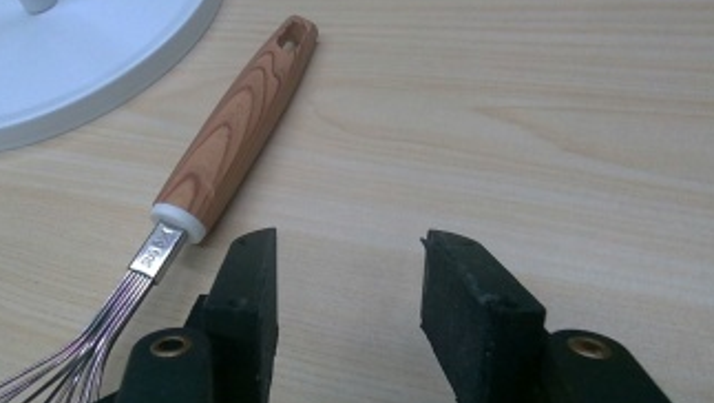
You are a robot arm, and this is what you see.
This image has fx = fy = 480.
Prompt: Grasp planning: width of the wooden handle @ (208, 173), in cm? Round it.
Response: Best guess: 2 centimeters.

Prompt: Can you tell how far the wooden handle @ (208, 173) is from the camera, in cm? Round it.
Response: Around 17 centimeters.

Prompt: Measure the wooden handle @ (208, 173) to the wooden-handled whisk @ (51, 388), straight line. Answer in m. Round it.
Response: It comes to 0.09 meters.

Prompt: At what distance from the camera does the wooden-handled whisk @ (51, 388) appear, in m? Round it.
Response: 0.15 meters from the camera.

